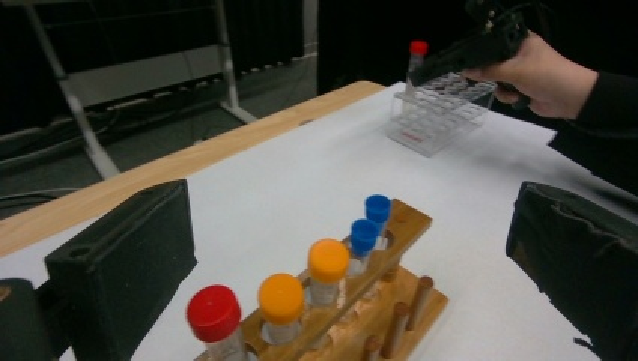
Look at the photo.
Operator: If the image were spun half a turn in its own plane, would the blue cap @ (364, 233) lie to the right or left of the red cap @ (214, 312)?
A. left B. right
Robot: A. left
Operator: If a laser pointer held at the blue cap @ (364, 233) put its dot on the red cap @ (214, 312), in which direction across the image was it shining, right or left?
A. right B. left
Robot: B. left
